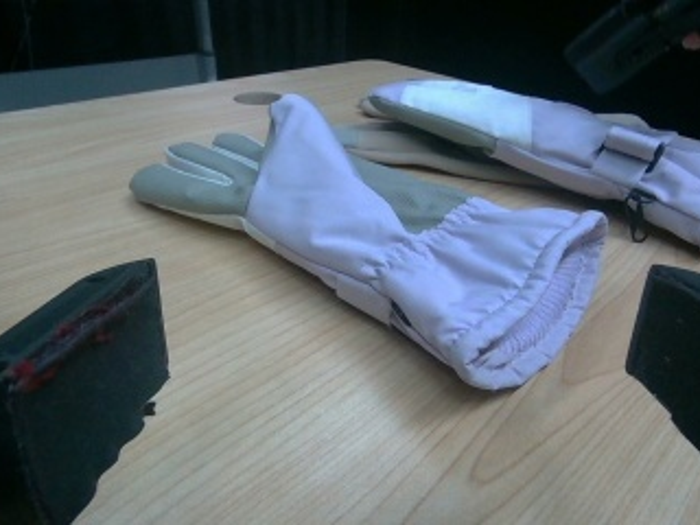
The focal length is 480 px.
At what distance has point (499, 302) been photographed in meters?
0.169

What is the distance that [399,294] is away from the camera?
17.3 centimetres

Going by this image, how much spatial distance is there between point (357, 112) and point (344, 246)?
0.287 m

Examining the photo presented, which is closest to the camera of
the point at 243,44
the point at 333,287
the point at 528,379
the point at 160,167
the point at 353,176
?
the point at 528,379

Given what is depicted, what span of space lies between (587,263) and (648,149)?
112 mm

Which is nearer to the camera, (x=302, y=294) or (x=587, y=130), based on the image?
(x=302, y=294)

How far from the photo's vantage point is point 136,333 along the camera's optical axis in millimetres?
76

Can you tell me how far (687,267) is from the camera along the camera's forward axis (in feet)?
0.806

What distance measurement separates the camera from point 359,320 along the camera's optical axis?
0.653ft

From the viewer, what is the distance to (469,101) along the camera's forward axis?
309 millimetres

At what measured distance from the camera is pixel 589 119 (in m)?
0.291

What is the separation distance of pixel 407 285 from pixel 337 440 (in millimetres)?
59

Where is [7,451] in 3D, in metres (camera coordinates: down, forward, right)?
(0.022, 0.054, -0.039)

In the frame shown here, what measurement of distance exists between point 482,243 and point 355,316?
0.198 feet

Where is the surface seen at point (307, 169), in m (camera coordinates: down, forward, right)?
(-0.043, 0.222, -0.020)

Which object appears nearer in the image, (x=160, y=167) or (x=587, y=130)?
(x=160, y=167)

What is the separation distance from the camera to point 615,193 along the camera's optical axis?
276mm

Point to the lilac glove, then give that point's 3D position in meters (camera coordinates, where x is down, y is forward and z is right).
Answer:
(381,230), at (-0.013, 0.196, 0.013)
